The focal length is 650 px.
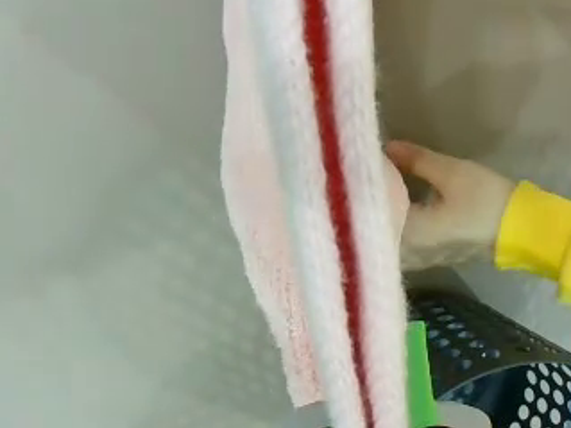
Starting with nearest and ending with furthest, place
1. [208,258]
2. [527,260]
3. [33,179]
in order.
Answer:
[527,260]
[33,179]
[208,258]

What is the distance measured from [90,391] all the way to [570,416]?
0.420m

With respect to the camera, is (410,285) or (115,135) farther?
(410,285)

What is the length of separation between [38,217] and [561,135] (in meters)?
0.460

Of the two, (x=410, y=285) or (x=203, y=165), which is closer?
(x=203, y=165)

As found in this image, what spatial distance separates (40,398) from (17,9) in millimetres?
333

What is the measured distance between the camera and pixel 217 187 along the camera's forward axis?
51.7 cm

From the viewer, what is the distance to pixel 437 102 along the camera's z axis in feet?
1.723

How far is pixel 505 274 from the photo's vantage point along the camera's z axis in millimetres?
579

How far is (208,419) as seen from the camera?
575 mm

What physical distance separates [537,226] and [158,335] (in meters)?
0.323

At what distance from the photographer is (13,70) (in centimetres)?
46.9

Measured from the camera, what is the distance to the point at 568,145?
0.554 metres

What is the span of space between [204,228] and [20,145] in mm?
164

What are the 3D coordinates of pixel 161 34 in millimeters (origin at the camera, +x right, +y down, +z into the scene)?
(-97, -136, 478)

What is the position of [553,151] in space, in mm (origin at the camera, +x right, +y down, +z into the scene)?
(244, -57, 553)

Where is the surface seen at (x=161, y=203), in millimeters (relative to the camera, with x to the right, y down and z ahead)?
(-99, -8, 515)

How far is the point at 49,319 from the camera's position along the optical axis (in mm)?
527

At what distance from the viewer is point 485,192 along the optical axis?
1.536 feet

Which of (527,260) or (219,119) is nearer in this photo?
(527,260)

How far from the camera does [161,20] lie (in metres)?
0.476

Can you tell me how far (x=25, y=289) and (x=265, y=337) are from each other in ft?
0.693

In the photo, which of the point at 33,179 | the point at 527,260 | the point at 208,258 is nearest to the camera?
the point at 527,260
